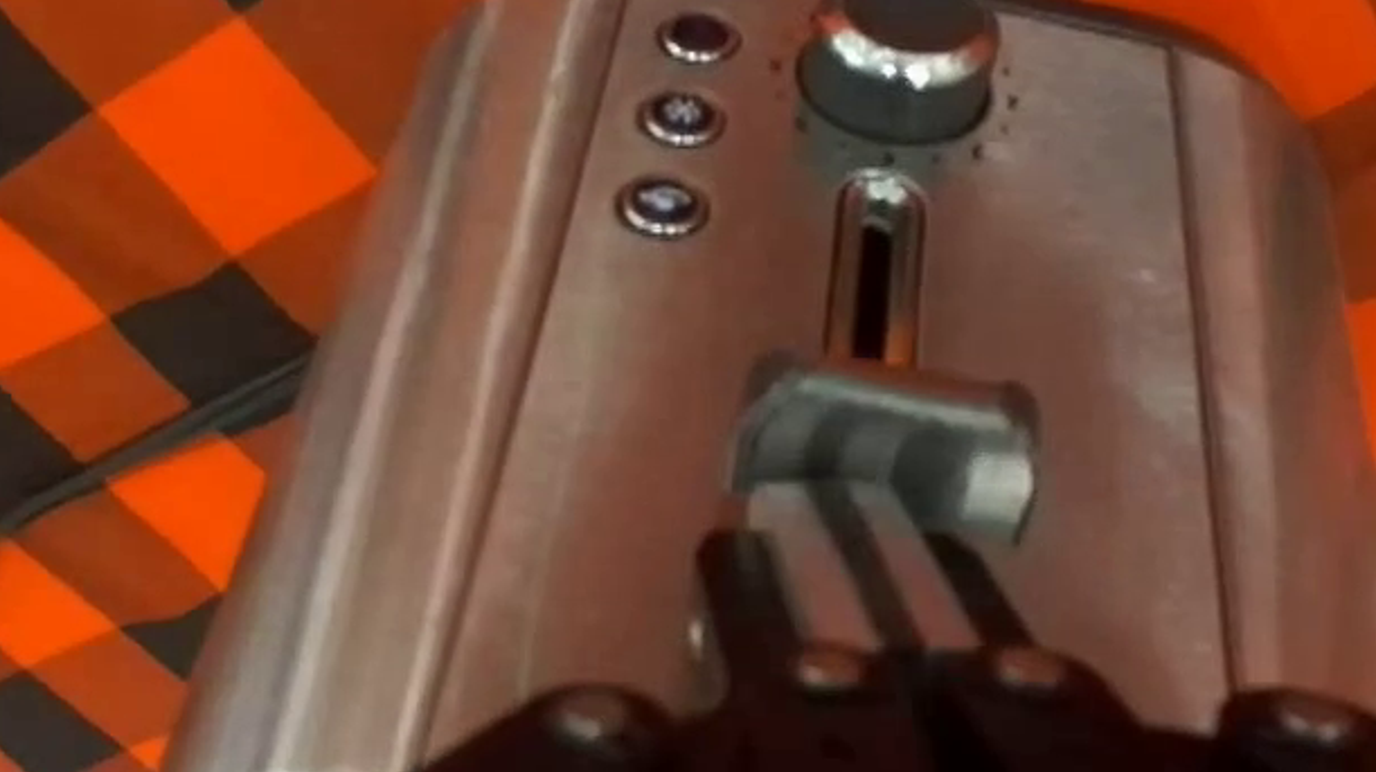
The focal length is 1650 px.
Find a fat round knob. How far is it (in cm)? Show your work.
Pixel: (899, 52)
Edges: (806, 44), (994, 66)
Size in pixels = √((994 - 806)² + (66 - 44)²) = 189 px
Actual size ≈ 2.6 cm
Depth = focal length × actual size / size in pixels = 1650 × 2.6 / 189 = 22.7 cm
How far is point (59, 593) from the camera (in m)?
0.430
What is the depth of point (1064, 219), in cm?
22.2
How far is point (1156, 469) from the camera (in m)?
0.196
